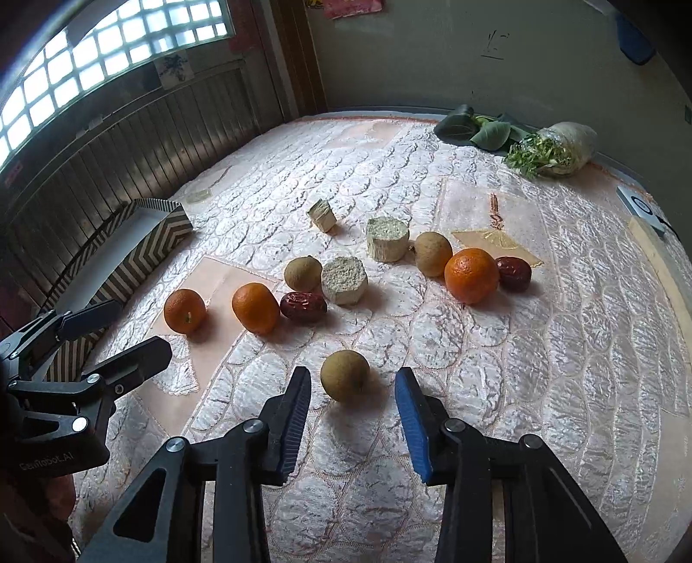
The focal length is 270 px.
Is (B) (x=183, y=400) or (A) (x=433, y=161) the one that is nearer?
(B) (x=183, y=400)

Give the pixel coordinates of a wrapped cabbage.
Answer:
(562, 147)

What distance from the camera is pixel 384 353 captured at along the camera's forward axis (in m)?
0.14

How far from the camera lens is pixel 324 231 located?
21.0 centimetres

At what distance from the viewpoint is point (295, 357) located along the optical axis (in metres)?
0.15

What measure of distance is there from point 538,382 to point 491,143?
32.4 centimetres

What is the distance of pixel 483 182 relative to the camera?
0.24 m

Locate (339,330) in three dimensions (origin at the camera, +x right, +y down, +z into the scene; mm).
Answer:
(-5, 13, 155)

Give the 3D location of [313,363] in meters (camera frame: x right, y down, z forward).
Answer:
(-0.019, 0.031, 0.144)

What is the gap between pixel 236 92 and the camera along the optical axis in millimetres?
423

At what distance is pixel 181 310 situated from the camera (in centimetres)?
15.3

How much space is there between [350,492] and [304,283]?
12.2 centimetres

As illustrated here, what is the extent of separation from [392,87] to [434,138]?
0.36 metres

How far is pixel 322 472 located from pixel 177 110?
2.008 feet

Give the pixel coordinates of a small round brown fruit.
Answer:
(345, 375)

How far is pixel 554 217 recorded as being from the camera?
0.626 feet

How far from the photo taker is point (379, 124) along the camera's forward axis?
0.39m

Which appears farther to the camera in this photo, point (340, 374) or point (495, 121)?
point (495, 121)
